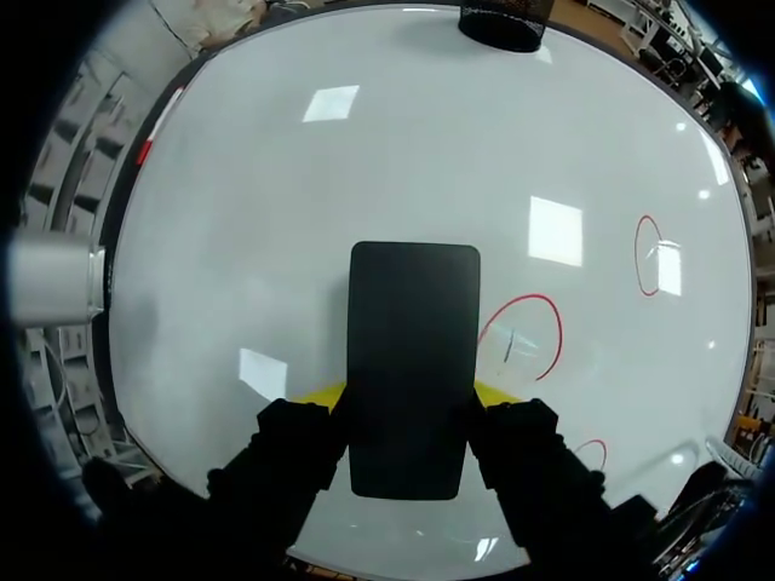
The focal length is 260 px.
**Question:** How wide is the black eraser at <412, 363> where the fingers would close on it? Report lengths in mm. No need to be exact. Number only.
**Answer:** 47

